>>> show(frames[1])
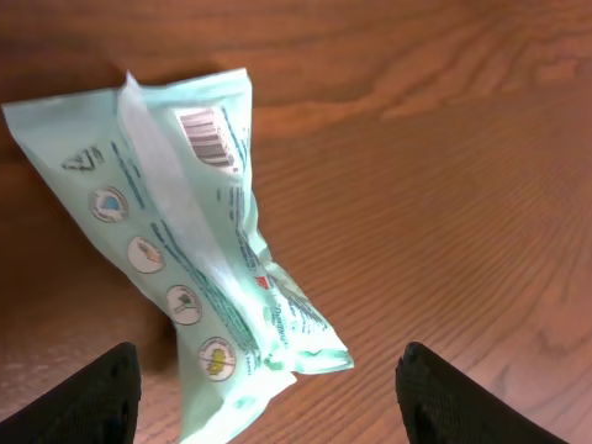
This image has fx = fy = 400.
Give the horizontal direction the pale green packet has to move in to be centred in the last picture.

right

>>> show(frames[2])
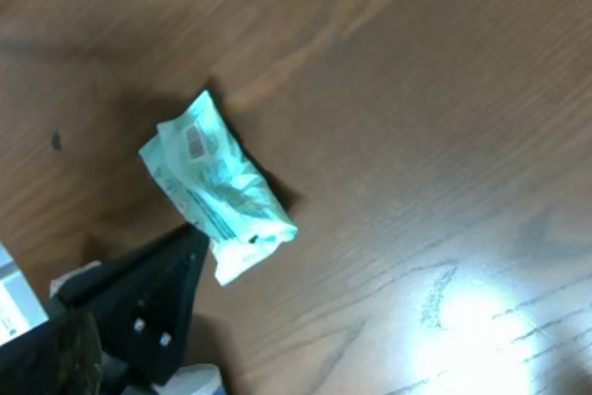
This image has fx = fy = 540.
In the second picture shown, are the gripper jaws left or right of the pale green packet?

right

